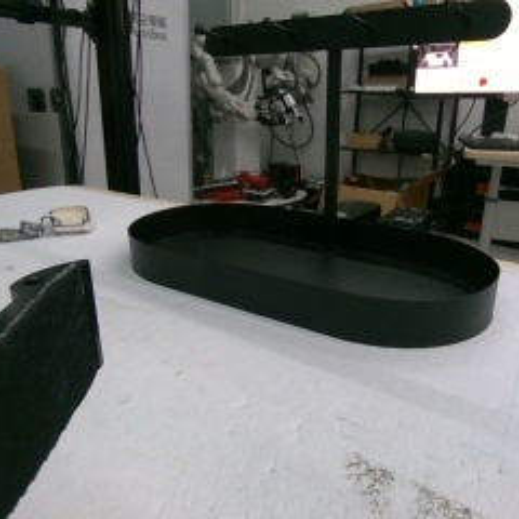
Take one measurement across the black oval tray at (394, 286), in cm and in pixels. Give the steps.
Physical span ≈ 25.6 cm
Edge pixels: (130, 243), (492, 303)
Apparent span = √((492 - 130)² + (303 - 243)²) = 367 px
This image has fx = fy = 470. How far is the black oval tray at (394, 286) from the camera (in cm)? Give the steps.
Distance from the camera = focal length × physical span / apparent span = 470 × 25.6 / 367 = 32.8 cm
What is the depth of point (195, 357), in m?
0.255
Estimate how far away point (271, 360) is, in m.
0.255
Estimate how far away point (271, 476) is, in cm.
17.6
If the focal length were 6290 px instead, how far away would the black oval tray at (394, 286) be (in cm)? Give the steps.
Distance from the camera = focal length × physical span / apparent span = 6290 × 25.6 / 367 = 438.8 cm
